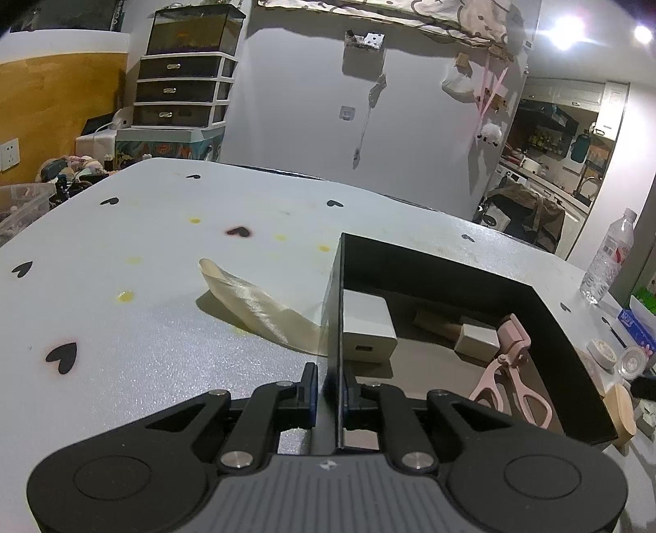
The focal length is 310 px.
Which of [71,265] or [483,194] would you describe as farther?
[483,194]

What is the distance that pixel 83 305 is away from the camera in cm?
19.7

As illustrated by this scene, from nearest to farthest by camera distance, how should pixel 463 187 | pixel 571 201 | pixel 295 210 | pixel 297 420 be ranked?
pixel 297 420 → pixel 295 210 → pixel 463 187 → pixel 571 201

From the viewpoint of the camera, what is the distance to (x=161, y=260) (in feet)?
0.88

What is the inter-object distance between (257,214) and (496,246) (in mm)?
453

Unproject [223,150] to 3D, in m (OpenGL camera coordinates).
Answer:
(-0.431, 0.617, -1.116)

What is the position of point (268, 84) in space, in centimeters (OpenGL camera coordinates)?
(-22.8, 83.0, -95.9)

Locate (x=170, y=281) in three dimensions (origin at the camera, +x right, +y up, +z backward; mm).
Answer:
(-141, 16, -250)

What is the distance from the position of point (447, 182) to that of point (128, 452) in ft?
4.41

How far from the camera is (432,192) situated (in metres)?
1.19

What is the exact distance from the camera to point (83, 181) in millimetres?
648

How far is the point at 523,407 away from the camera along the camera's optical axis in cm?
18.9

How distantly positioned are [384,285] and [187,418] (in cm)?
21.3

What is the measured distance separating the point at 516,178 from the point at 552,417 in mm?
2989

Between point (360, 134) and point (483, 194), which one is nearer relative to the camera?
point (360, 134)

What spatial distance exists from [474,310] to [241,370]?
0.22m

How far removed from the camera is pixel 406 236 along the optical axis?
449 millimetres

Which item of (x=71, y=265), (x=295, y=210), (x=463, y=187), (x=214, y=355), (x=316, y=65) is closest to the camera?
(x=214, y=355)

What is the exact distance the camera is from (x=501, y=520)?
1.32 inches

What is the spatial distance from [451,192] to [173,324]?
49.55 inches

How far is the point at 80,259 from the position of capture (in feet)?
0.78

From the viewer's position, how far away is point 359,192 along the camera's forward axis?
0.57 m

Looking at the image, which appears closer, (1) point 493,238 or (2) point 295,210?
(2) point 295,210
